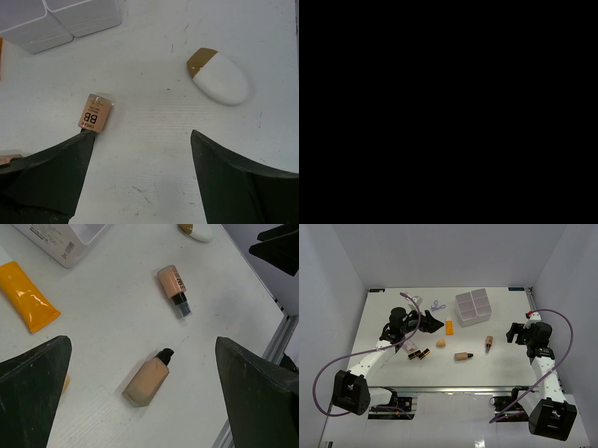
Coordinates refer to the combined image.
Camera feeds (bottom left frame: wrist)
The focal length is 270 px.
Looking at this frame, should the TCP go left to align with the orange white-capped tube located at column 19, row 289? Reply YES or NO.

YES

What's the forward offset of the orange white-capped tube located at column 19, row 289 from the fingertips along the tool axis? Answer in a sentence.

That'd be 5.9 inches.

